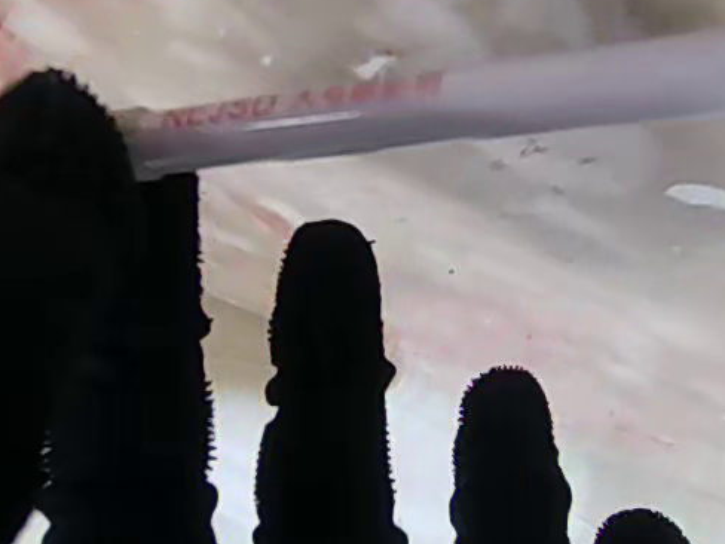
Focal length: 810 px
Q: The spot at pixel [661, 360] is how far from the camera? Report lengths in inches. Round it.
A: 11 in, roughly.
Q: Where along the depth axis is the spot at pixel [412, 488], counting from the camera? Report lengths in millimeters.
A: Somewhere near 517 mm.
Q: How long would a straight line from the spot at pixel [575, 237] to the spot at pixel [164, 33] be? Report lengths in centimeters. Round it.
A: Around 11 cm.
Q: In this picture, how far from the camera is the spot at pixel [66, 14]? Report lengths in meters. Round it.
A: Approximately 0.21 m.
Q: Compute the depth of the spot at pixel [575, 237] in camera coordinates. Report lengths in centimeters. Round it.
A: Roughly 21 cm.
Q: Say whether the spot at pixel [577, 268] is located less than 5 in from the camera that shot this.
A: no
